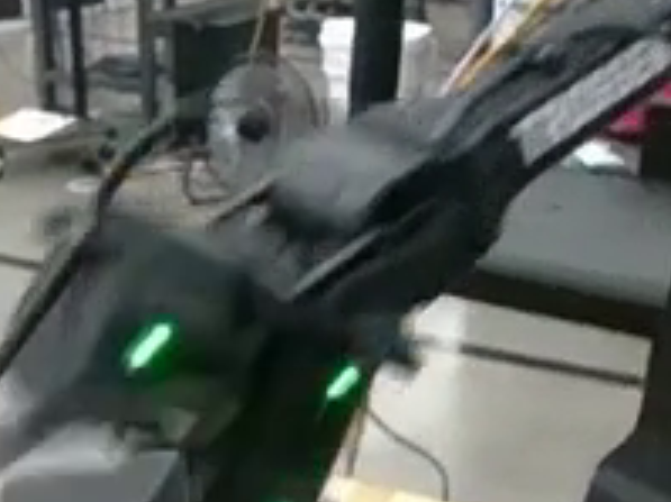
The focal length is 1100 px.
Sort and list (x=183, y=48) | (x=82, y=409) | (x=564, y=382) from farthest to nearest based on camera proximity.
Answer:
(x=183, y=48), (x=564, y=382), (x=82, y=409)

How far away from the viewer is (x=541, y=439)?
251.1 cm

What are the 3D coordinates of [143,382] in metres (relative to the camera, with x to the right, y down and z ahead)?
(-0.061, 0.042, 0.349)

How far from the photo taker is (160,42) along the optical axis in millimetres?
4232

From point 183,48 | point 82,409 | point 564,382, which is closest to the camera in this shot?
point 82,409

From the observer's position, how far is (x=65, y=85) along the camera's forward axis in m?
4.640

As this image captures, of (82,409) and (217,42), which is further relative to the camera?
(217,42)

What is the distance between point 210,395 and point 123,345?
0.124 feet

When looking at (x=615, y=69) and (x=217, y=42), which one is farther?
(x=217, y=42)

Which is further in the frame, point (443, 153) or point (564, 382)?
point (564, 382)

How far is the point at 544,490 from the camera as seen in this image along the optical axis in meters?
2.309

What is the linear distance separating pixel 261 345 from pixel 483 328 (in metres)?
2.740

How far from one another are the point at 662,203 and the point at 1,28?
459.5 cm

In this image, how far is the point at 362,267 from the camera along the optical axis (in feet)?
1.268

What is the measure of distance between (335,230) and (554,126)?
0.109 m

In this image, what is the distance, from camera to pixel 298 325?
0.379 meters

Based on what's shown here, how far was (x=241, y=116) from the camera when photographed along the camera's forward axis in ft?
12.166

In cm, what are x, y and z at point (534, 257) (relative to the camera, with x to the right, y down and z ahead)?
(17.2, 0.6, 93.5)

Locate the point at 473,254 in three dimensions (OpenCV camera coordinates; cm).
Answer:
(5.3, 0.2, 41.5)

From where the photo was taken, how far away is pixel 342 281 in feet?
1.251

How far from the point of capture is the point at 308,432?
395 millimetres

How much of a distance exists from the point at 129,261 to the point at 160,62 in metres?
4.010

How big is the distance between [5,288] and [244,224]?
3085mm
